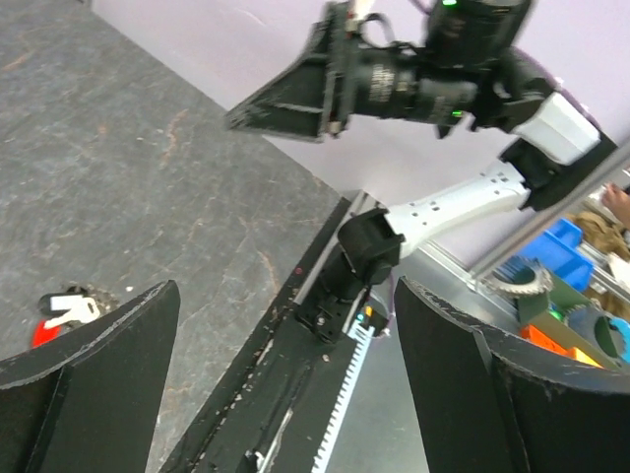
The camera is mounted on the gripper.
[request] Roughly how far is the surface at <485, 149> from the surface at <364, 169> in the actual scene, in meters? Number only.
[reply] 0.230
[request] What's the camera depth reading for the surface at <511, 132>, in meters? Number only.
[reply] 0.405
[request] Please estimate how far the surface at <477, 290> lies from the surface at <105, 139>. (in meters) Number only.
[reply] 0.749
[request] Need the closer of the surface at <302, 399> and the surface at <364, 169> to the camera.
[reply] surface at <302, 399>
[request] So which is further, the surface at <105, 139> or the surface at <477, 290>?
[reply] surface at <477, 290>
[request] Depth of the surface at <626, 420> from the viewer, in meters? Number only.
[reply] 0.050
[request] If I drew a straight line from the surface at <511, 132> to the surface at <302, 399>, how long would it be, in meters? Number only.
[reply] 0.372
